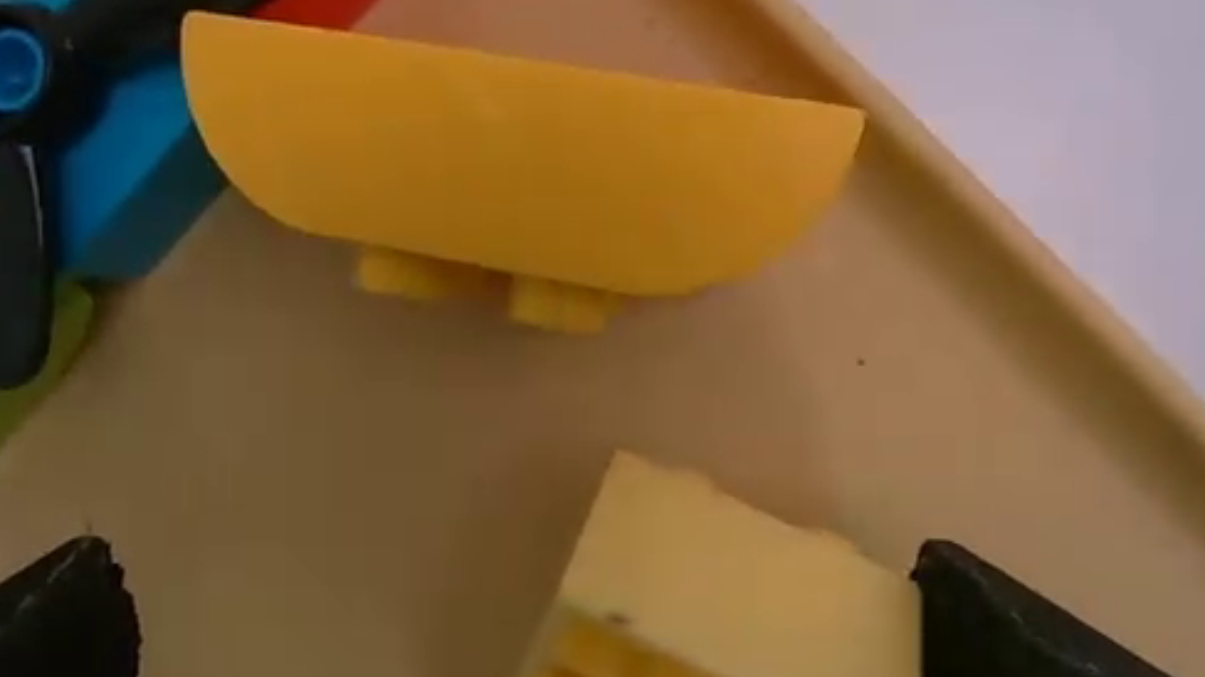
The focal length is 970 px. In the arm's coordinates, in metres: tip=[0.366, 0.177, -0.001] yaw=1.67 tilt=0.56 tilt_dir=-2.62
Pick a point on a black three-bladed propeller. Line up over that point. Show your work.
Black three-bladed propeller: at (16, 139)
Spot straight below the gripper: (557, 535)
Gap right in the image ≈ -0.054 m
Gap up in the image ≈ 0.047 m
Image right, in the arm's axes = (cos(yaw), sin(yaw)) = (cos(1.67), sin(1.67)) = (-0.099, 0.995)
Image up, in the arm's axes = (-sin(yaw), cos(yaw)) = (-0.995, -0.099)
Move = gap right × image right + gap up × image up = -0.054 × (-0.099, 0.995) + 0.047 × (-0.995, -0.099) = (-0.041, -0.058) m
Target = tip + move = (0.366, 0.177) + (-0.041, -0.058) = (0.325, 0.119) m
Distance to move = √((-0.041)² + (-0.058)²) = 0.071 m
Lined up before moving (within 0.02 m)? 0.071 ≥ 0.02, so no
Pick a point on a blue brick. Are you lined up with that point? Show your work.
Blue brick: at (139, 174)
Spot straight below the gripper: (557, 535)
Gap right in the image ≈ -0.043 m
Gap up in the image ≈ 0.043 m
Image right, in the arm's axes = (cos(yaw), sin(yaw)) = (cos(1.67), sin(1.67)) = (-0.099, 0.995)
Image up, in the arm's axes = (-sin(yaw), cos(yaw)) = (-0.995, -0.099)
Move = gap right × image right + gap up × image up = -0.043 × (-0.099, 0.995) + 0.043 × (-0.995, -0.099) = (-0.039, -0.047) m
Target = tip + move = (0.366, 0.177) + (-0.039, -0.047) = (0.327, 0.130) m
Distance to move = √((-0.039)² + (-0.047)²) = 0.061 m
Lined up (within 0.02 m)? 0.061 ≥ 0.02, so no
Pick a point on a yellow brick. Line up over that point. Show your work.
Yellow brick: at (717, 611)
Spot straight below the gripper: (557, 535)
Gap right in the image ≈ 0.020 m
Gap up in the image ≈ 0.003 m
Image right, in the arm's axes = (cos(yaw), sin(yaw)) = (cos(1.67), sin(1.67)) = (-0.099, 0.995)
Image up, in the arm's axes = (-sin(yaw), cos(yaw)) = (-0.995, -0.099)
Move = gap right × image right + gap up × image up = 0.020 × (-0.099, 0.995) + 0.003 × (-0.995, -0.099) = (-0.005, 0.020) m
Target = tip + move = (0.366, 0.177) + (-0.005, 0.020) = (0.361, 0.197) m
Distance to move = √((-0.005)² + 0.020²) = 0.021 m
Lined up before moving (within 0.02 m)? 0.021 ≥ 0.02, so no
